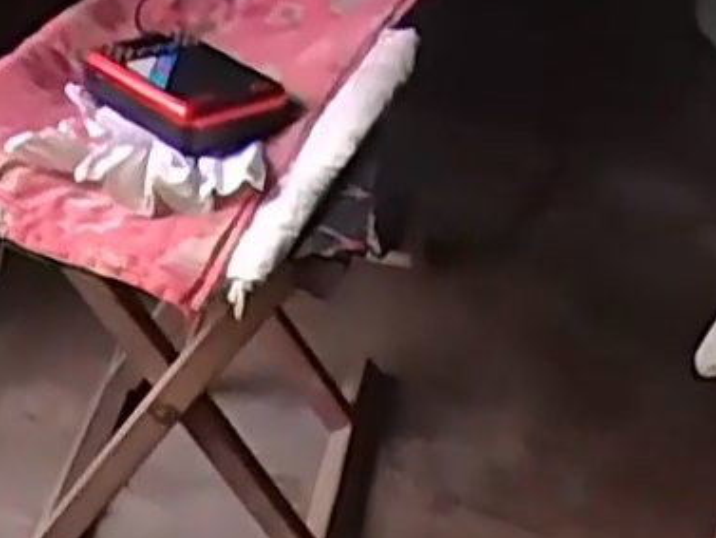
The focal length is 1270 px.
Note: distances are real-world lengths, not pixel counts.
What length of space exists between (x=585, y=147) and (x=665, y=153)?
0.078 m

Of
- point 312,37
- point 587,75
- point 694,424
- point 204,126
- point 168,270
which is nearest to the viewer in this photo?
point 168,270

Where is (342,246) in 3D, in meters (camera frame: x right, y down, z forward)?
(-0.008, -0.012, 0.679)

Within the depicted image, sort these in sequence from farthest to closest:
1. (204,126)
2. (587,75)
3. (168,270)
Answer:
1. (587,75)
2. (204,126)
3. (168,270)

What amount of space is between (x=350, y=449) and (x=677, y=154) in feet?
1.621

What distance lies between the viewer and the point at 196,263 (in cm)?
67.4

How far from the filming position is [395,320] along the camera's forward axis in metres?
1.164

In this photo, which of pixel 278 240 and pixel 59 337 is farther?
pixel 59 337

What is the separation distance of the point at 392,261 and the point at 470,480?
0.262 metres

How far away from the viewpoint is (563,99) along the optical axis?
1.235 meters

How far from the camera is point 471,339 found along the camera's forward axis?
3.916 feet

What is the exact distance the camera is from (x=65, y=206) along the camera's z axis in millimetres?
700

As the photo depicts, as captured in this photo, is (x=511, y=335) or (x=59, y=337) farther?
(x=511, y=335)

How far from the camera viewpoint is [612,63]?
1.175 metres

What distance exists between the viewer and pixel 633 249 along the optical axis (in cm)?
127.4

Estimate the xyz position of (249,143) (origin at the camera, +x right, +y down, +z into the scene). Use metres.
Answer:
(-0.065, -0.075, 0.755)

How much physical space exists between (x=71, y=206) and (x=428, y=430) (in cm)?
45.6

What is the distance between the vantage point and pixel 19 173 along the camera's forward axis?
70.9 centimetres

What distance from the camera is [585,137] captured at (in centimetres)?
130.3

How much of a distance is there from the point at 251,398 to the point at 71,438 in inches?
6.50

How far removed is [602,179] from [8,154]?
2.402 feet

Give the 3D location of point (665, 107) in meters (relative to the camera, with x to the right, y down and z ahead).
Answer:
(0.290, -0.152, 1.231)

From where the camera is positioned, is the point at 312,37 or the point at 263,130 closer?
the point at 263,130
